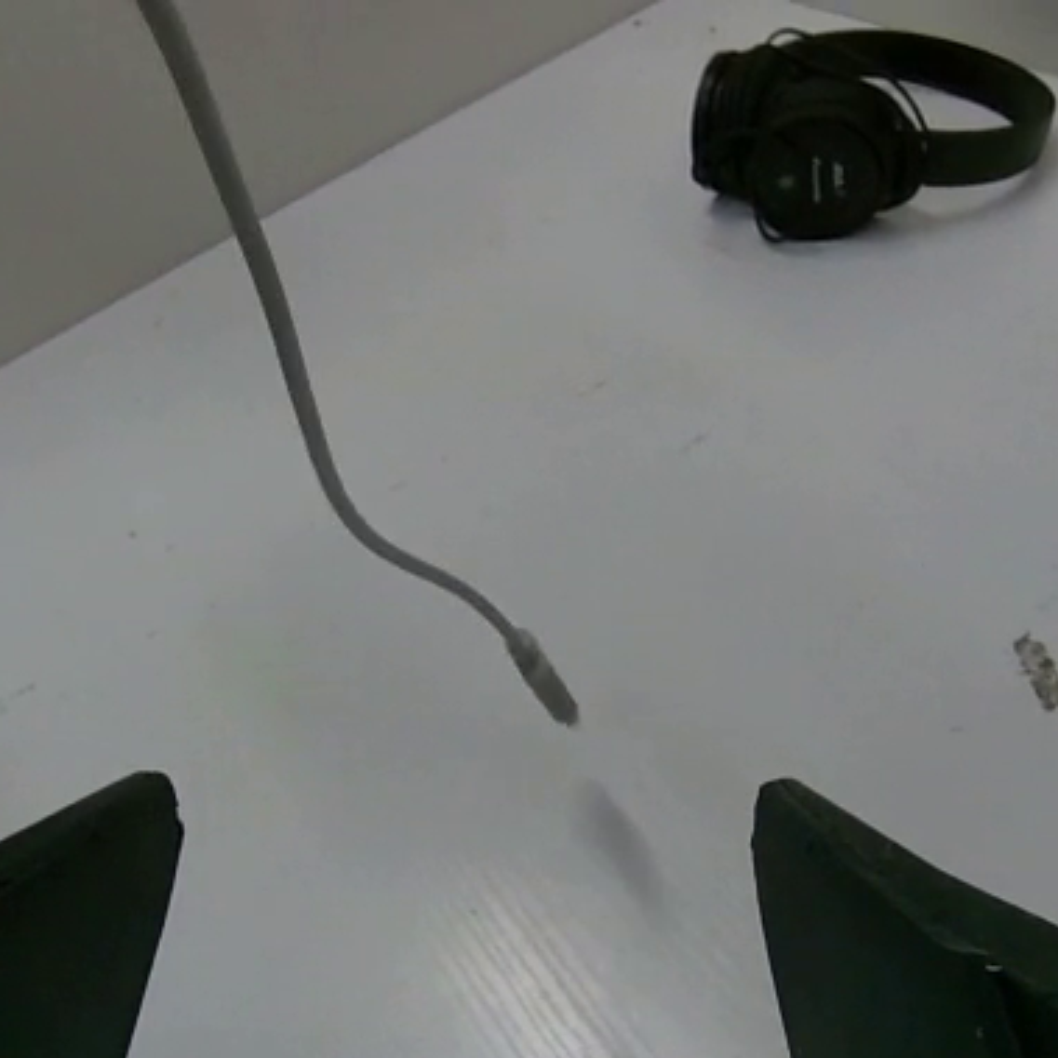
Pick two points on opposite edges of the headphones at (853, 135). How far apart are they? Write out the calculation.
Actual size: about 16.5 cm
Edges: (693, 135), (1048, 135)
Apparent size = 1048 - 693 = 355 px
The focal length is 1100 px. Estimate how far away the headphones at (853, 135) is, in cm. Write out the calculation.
Depth = focal length * actual size / apparent size = 1100 * 16.5 / 355 = 51.1 cm
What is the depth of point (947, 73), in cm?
58.1
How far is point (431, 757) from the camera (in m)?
0.403
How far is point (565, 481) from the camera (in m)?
0.476
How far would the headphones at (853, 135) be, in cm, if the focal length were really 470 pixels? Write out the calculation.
Depth = focal length * actual size / apparent size = 470 * 16.5 / 355 = 21.8 cm
